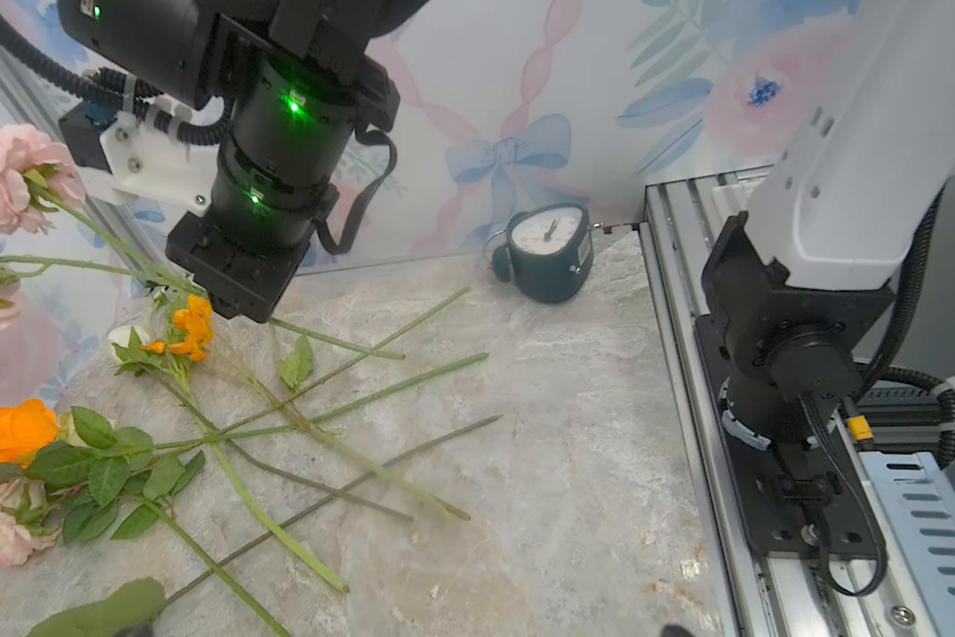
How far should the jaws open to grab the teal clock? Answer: 98 mm
